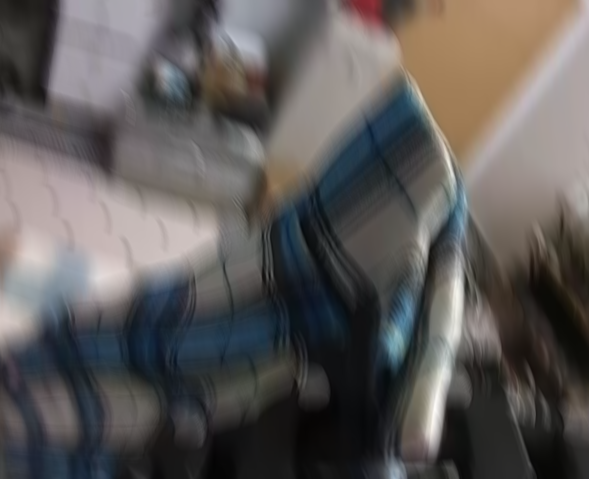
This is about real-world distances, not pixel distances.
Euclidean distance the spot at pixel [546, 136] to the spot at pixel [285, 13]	1.36 m
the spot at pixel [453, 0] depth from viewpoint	1.41 m
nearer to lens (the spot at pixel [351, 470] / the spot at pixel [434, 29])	The spot at pixel [351, 470]
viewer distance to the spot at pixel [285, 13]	1.43 m
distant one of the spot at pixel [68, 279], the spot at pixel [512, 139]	The spot at pixel [512, 139]
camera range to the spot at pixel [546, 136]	1.62 m
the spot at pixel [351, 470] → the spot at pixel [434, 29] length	1.82 m
